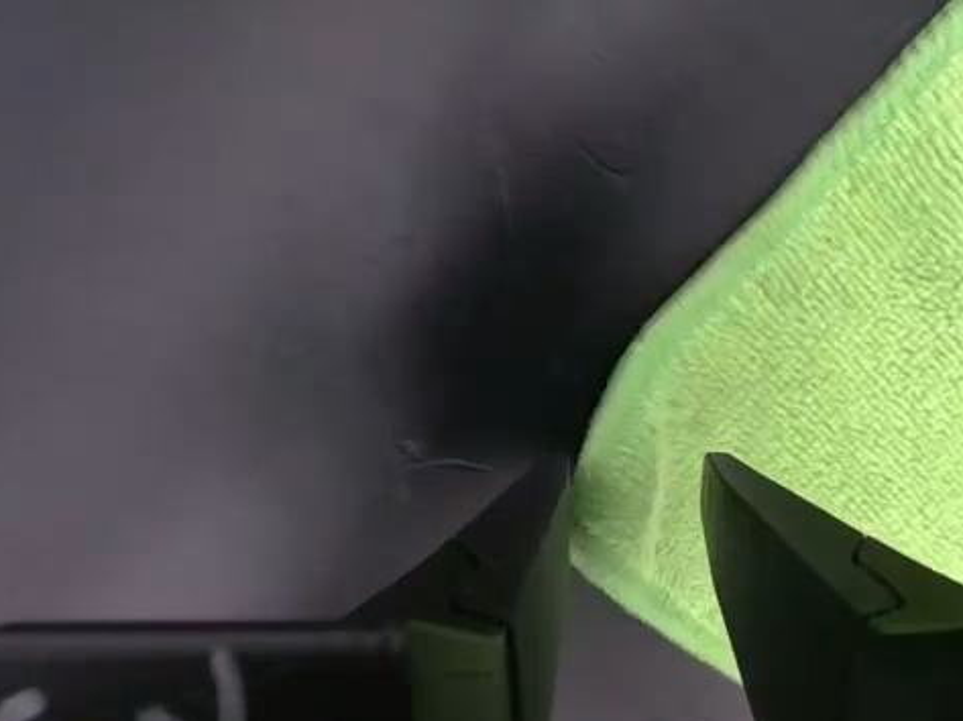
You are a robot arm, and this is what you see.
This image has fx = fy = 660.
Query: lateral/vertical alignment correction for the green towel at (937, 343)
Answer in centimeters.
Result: Aiming the tool tip at the green towel at (937, 343) without moving forward requires 5.6 centimeters right and 1.9 centimeters up.
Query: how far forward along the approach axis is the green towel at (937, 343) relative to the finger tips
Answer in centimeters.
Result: In the gripper's forward direction, the gap from the tips to the green towel at (937, 343) measures 1.9 centimeters.
